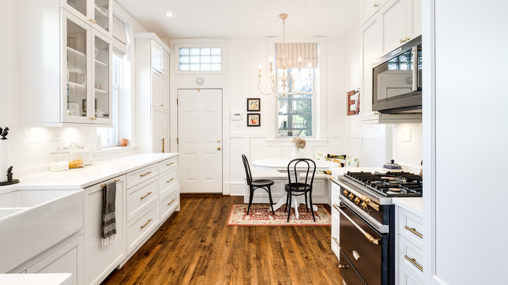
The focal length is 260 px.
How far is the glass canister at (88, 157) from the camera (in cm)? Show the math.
Opposite edges: (87, 147), (87, 165)
Real span: about 18.6 cm
Span in the image = 165 - 147 = 18 px
Depth = focal length * real span / span in the image = 260 * 18.6 / 18 = 268.7 cm
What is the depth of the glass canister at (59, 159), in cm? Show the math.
Opposite edges: (59, 148), (59, 171)
Real span: about 21.2 cm
Span in the image = 171 - 148 = 23 px
Depth = focal length * real span / span in the image = 260 * 21.2 / 23 = 239.7 cm
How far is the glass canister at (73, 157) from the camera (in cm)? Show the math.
Opposite edges: (74, 142), (74, 168)
Real span: about 25.1 cm
Span in the image = 168 - 142 = 26 px
Depth = focal length * real span / span in the image = 260 * 25.1 / 26 = 251.0 cm
